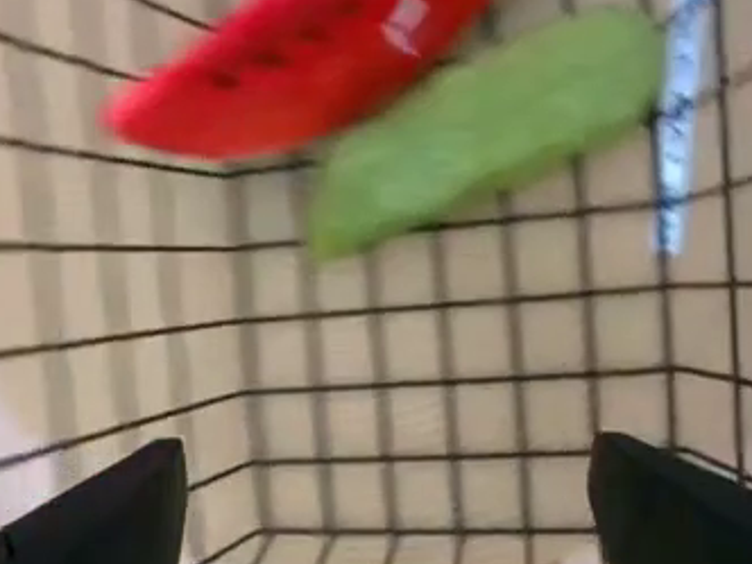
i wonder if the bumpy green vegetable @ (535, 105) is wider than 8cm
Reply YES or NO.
NO.
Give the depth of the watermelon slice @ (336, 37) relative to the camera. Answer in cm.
22.4
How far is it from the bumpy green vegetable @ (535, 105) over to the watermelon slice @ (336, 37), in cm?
6.4
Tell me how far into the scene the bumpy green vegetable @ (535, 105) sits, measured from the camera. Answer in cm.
21.6
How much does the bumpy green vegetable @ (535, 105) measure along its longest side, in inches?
4.5
